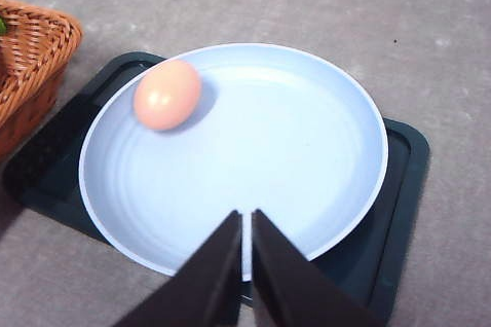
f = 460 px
From where this photo was taken, how far away is the plate located at (x=282, y=138) (inches)? Reply in plain English. -> About 13.0 inches from the camera.
Would the egg located at (x=166, y=97) go between two walls 3 inches apart? Write 1 for yes and 0 for no. -> 1
How far off is the egg located at (x=166, y=97) from whoever took this picture (inches)? Reply in plain English. -> The depth is 12.6 inches.
